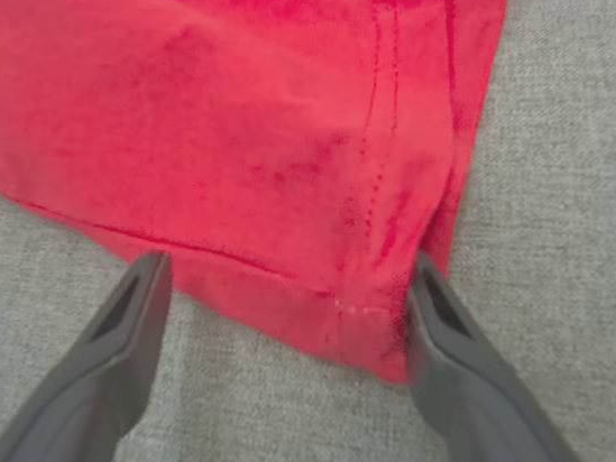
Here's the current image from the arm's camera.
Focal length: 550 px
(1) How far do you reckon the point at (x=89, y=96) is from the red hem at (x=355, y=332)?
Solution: 3.4in
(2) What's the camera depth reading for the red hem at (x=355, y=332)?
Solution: 4.0in
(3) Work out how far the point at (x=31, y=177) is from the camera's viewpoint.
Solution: 5.6in
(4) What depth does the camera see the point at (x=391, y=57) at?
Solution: 5.3in
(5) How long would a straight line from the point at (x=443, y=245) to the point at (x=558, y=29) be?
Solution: 2.5in
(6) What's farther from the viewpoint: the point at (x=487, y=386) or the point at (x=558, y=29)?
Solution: the point at (x=558, y=29)
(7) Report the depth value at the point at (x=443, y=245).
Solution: 4.3in
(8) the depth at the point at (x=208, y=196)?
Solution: 4.8in
